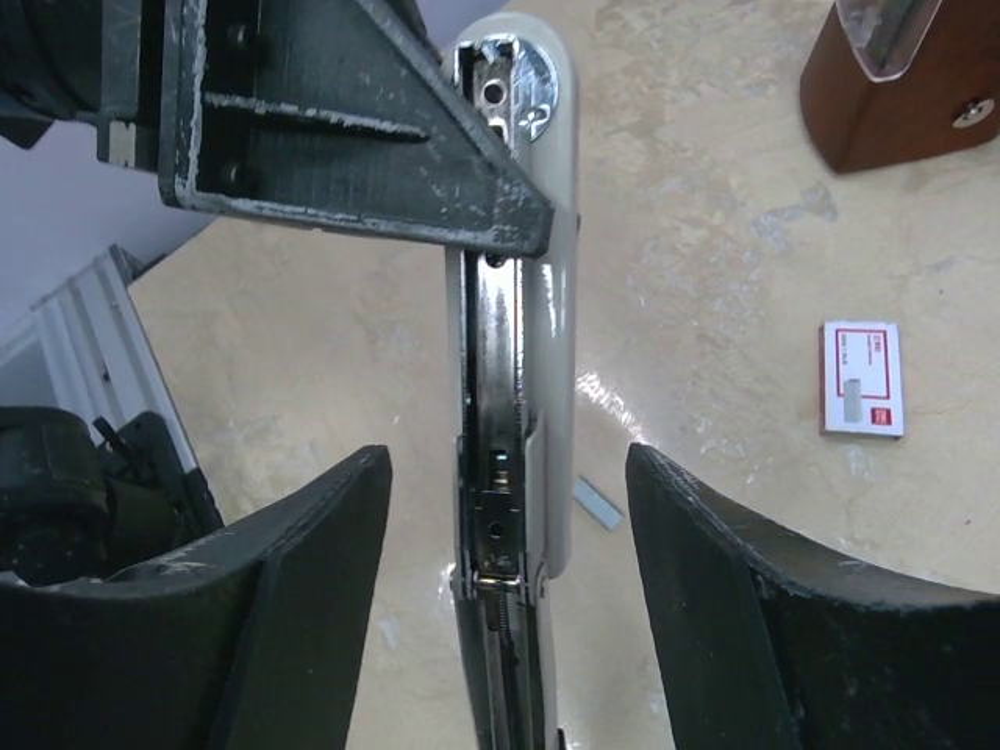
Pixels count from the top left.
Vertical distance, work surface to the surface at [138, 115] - 290 mm.
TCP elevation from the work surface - 226 mm.
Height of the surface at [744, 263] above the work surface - 0 mm.
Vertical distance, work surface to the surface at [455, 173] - 263 mm.
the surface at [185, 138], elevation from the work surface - 286 mm.
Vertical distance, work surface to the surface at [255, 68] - 282 mm.
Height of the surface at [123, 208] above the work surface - 27 mm.
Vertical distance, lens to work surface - 365 mm.
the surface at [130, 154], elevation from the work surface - 289 mm.
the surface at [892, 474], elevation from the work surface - 0 mm.
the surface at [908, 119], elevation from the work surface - 40 mm.
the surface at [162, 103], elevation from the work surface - 290 mm.
